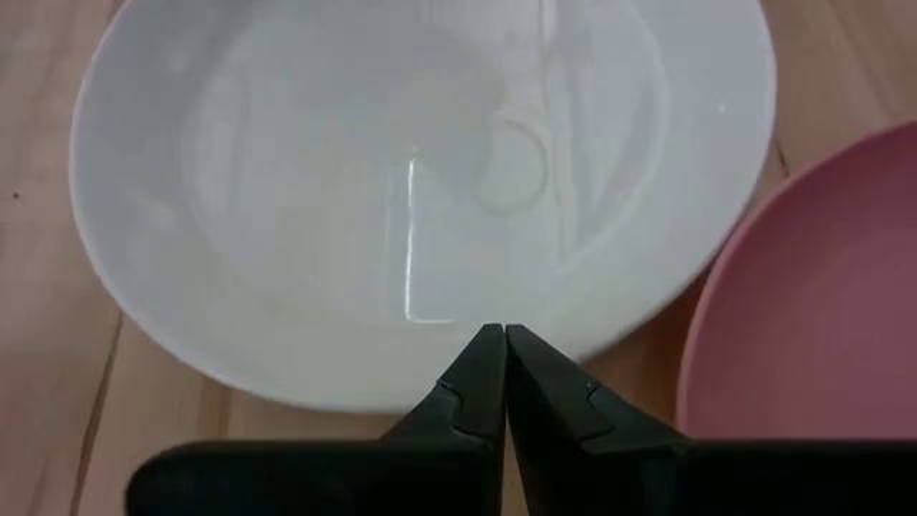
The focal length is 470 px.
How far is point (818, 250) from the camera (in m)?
0.130
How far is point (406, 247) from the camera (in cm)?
15.5
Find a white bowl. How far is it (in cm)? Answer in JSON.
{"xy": [380, 174], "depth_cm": 16.6}
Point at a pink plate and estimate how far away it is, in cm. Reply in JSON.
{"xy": [800, 360], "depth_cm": 12.5}
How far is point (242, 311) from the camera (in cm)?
14.1
